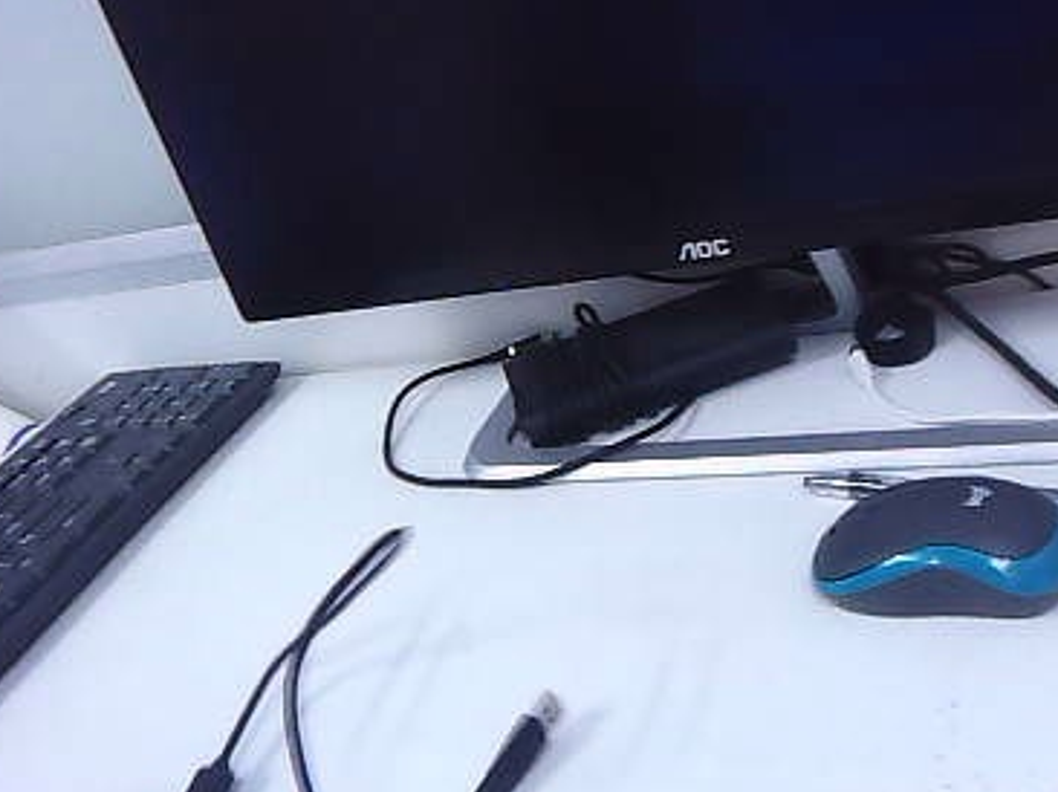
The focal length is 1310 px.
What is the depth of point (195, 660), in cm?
60.6
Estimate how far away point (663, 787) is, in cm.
45.5
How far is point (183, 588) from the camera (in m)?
0.66
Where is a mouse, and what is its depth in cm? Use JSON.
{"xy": [966, 544], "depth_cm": 47.3}
